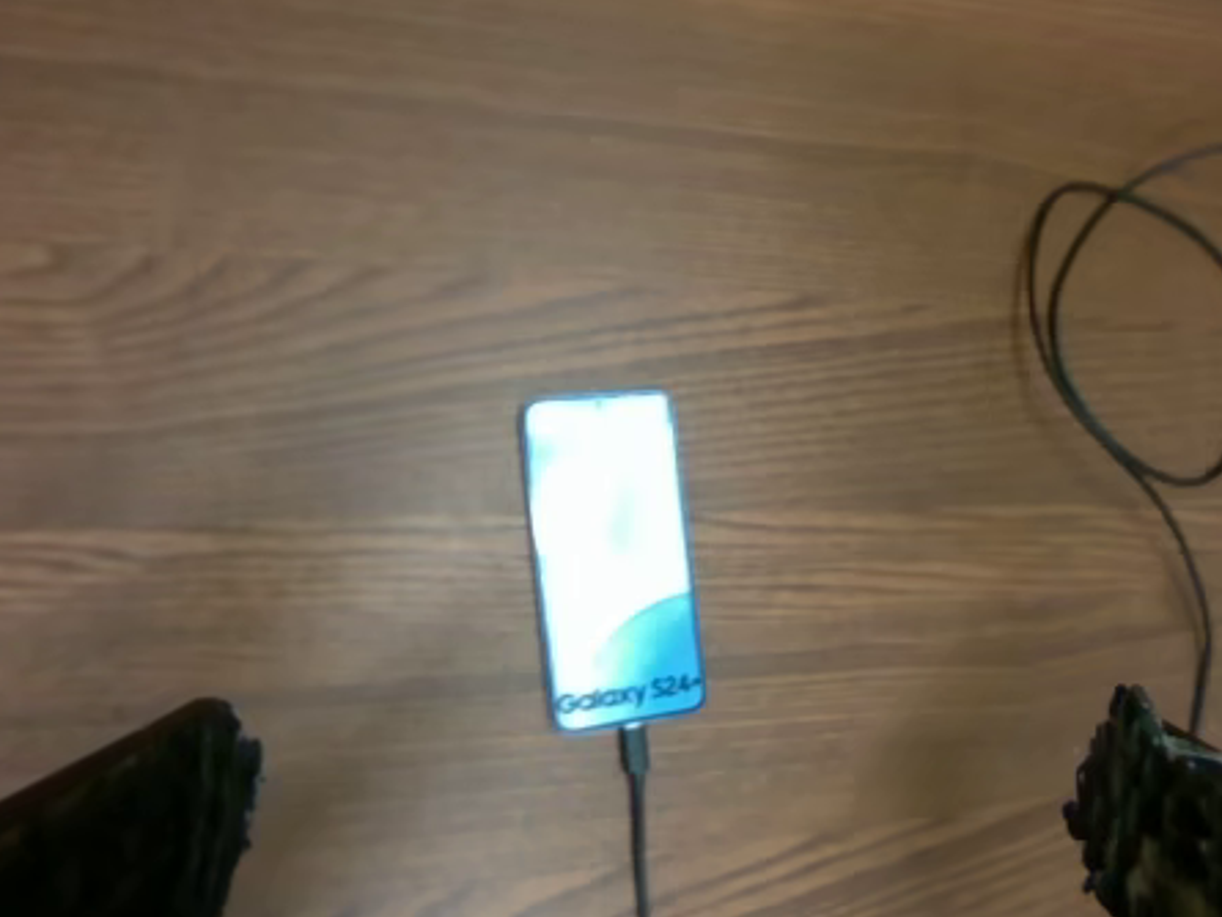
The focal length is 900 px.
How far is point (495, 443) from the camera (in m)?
0.431
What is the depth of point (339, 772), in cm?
38.5
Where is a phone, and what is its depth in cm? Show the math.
Location: (597, 435)
Opposite edges: (594, 395), (630, 722)
Span in pixels = √((630 - 594)² + (722 - 395)²) = 329 px
True span ≈ 15.8 cm
Distance = focal length · true span / span in pixels = 900 · 15.8 / 329 = 43.2 cm
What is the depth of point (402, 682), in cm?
40.0
